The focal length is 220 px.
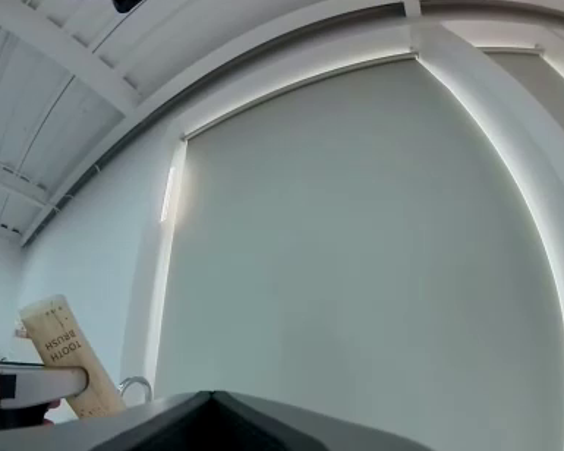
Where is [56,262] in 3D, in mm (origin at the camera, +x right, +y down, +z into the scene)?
(-2135, 240, 1398)

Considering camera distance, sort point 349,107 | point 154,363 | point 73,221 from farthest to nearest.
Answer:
point 73,221, point 349,107, point 154,363

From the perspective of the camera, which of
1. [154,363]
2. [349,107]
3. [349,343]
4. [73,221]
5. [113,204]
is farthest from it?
[73,221]

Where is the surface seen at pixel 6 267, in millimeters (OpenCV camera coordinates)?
(-4686, 392, 1906)

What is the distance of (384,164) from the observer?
920mm

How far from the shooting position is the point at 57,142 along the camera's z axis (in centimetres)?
149.6

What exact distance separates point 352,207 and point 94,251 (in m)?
1.55

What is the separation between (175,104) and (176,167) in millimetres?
605

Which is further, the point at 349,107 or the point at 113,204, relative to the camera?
the point at 113,204

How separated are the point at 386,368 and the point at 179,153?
5.385 ft

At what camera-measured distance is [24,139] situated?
50.64 inches

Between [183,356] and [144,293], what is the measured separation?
1.211 ft

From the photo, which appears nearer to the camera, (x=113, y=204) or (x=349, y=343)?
(x=349, y=343)

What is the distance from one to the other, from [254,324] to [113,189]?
1.51m

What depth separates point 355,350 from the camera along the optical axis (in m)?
0.62

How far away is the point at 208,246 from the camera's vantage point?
39.08 inches

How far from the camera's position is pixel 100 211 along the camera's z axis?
1352 millimetres

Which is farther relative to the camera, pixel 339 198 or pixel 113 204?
pixel 113 204

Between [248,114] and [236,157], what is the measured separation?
375 mm

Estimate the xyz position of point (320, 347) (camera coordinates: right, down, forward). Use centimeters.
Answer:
(13.9, 37.6, 65.1)

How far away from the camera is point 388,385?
0.54 meters

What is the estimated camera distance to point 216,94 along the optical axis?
53.84 inches

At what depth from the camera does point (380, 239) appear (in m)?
0.78
